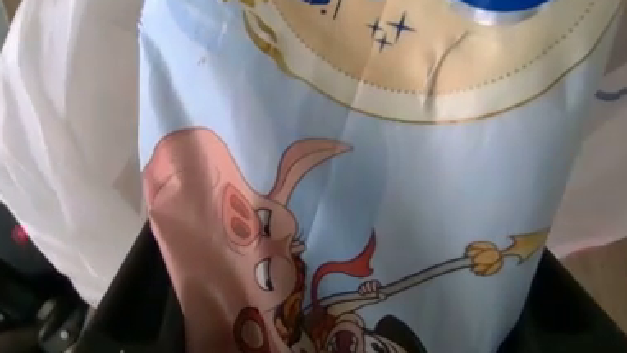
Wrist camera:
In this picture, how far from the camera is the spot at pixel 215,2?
7.1cm

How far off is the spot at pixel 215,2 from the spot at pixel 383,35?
2.2cm

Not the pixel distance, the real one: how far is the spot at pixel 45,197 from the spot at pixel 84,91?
5.0cm

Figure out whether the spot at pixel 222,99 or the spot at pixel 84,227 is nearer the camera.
the spot at pixel 222,99

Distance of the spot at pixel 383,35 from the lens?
7.0cm

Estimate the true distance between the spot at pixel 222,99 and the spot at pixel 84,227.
15.8cm

